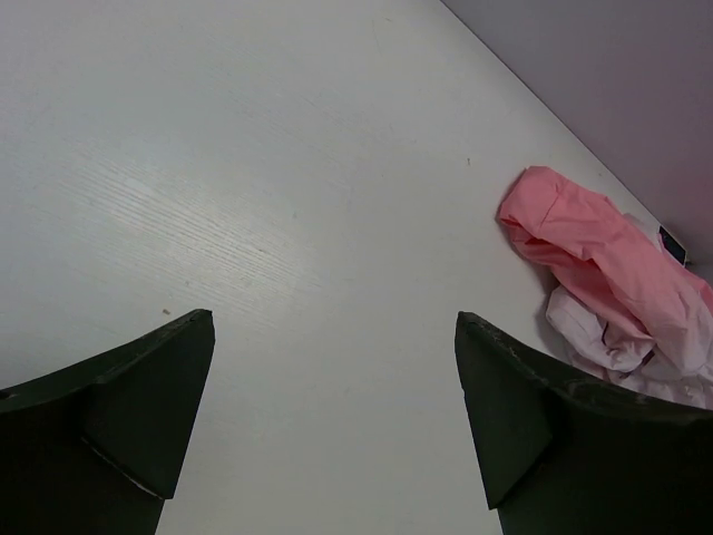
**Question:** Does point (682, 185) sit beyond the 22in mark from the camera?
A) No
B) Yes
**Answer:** B

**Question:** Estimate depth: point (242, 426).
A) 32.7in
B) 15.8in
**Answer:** B

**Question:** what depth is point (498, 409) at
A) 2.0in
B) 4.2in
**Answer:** B

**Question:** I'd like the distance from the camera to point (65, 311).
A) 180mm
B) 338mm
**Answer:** B

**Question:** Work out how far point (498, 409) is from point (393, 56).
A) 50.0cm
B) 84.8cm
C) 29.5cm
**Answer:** A

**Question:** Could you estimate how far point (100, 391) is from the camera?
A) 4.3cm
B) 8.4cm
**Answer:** B

